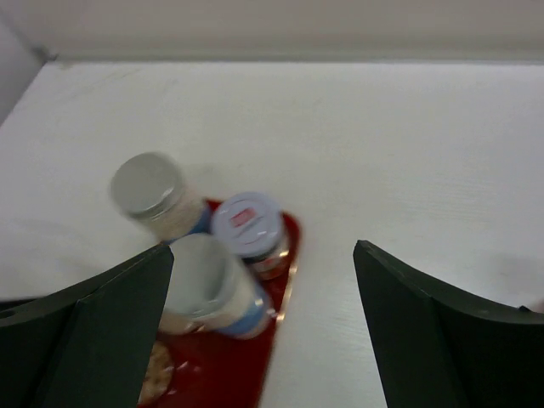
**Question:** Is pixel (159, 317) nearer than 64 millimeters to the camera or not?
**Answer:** Nope.

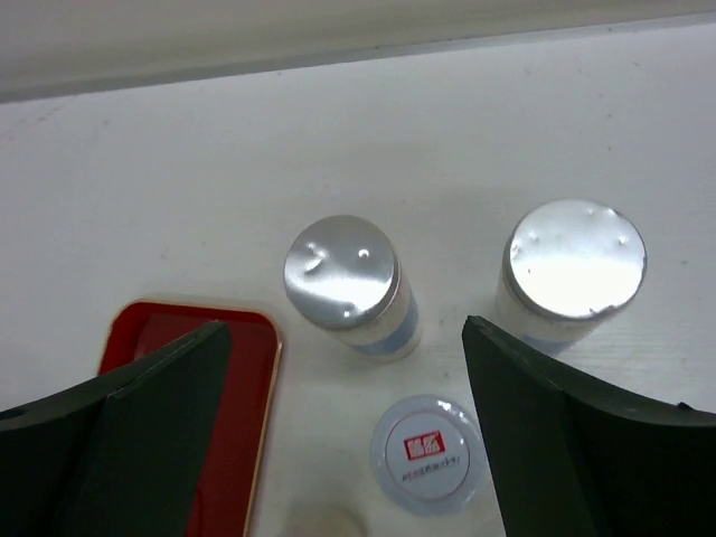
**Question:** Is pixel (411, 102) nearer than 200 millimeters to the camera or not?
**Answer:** Nope.

